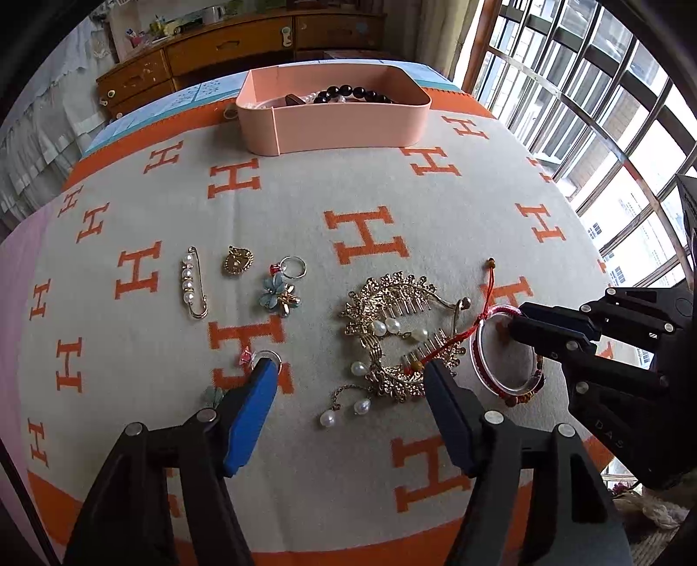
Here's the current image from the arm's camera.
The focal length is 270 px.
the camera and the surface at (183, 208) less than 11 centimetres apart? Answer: Nope
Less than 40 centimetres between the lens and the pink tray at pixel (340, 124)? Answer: Yep
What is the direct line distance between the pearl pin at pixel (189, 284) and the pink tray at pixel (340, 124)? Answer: Close to 17.1 centimetres.
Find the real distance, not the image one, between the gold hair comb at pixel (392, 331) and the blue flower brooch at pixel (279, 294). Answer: I'd say 6.8 centimetres.
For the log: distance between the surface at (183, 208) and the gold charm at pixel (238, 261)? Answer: Around 8.5 centimetres, point to point.
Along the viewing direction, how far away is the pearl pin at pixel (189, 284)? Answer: Close to 15.2 centimetres.
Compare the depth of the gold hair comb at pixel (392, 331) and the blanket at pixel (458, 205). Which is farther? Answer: It's the blanket.
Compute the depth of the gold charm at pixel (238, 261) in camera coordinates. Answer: Its depth is about 15.9 centimetres.
